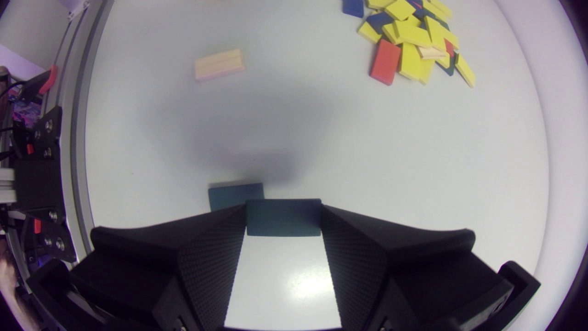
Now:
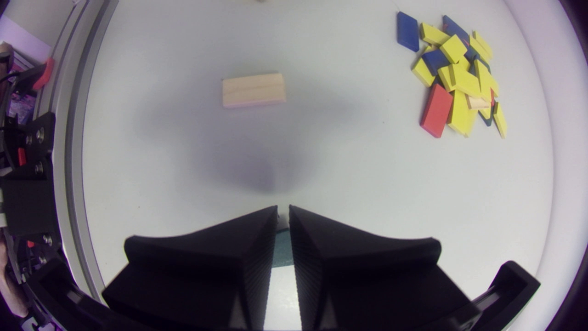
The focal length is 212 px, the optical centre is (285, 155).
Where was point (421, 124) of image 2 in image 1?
[370, 74]
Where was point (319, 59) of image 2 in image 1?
[271, 35]
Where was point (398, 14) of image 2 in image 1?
out of view
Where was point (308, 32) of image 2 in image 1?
[262, 16]
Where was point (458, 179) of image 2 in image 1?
[422, 124]
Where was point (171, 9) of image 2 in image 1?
[153, 15]
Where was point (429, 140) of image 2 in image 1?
[381, 89]
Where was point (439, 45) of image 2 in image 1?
[384, 8]
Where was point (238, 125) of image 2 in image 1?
[208, 93]
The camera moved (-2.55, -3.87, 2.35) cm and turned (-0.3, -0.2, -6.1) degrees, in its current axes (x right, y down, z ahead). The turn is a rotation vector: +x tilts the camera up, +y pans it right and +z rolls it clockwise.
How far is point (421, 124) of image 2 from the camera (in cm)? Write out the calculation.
Match in image 1: (370, 74)
Lens distortion: too large to triangulate
Depth ≈ 14.0 cm
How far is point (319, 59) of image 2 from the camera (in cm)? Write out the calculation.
Match in image 1: (271, 35)
Lens distortion: too large to triangulate
Depth ≈ 14.2 cm
